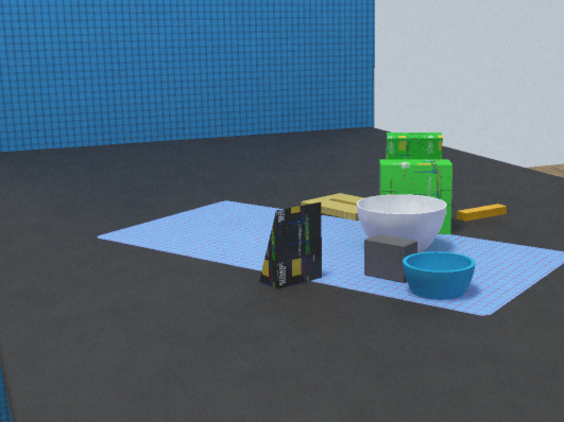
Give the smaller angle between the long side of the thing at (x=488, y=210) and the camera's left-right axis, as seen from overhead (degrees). 30 degrees.
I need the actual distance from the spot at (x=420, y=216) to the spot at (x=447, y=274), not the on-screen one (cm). 16.2cm.
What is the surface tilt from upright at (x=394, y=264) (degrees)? 0 degrees.
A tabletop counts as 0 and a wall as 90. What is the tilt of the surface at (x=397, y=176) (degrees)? 90 degrees.
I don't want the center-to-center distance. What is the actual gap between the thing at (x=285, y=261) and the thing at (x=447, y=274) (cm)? 10.3cm.
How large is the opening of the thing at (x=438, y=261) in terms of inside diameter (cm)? 7.3cm.
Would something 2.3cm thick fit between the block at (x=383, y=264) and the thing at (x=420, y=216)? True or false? True.
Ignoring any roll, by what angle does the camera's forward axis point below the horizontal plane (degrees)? 13 degrees.
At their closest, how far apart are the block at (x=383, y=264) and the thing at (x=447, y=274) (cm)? 0.6cm.
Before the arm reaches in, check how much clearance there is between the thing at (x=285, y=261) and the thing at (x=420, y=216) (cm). 9.8cm.
